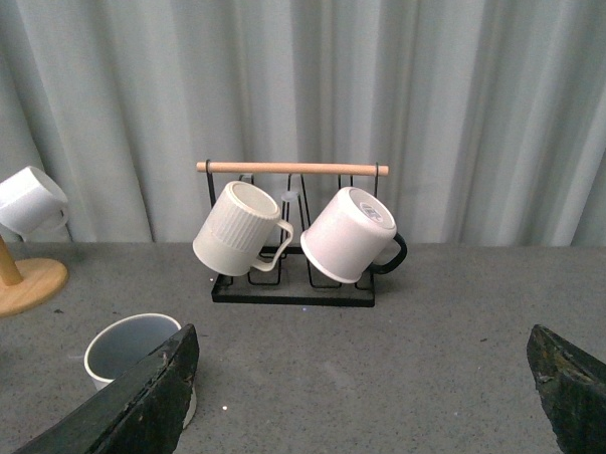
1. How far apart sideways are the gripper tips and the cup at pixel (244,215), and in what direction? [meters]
0.100 meters left
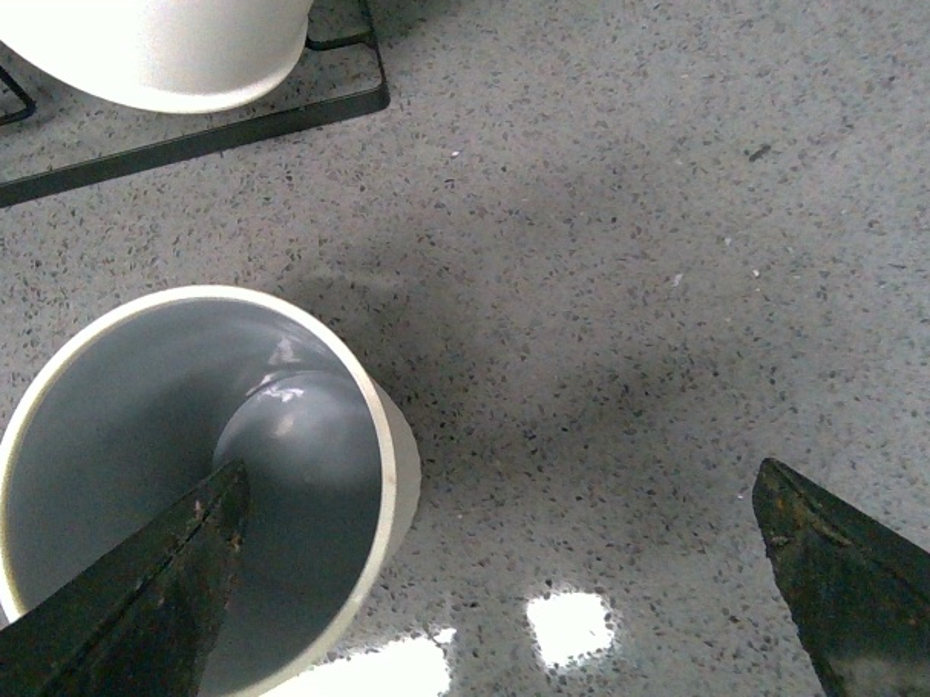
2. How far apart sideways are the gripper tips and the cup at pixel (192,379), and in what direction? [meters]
0.077 meters left
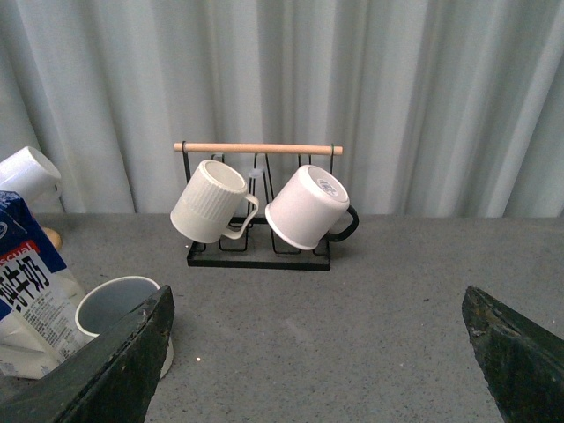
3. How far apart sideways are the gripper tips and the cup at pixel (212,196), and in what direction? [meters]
0.103 meters left
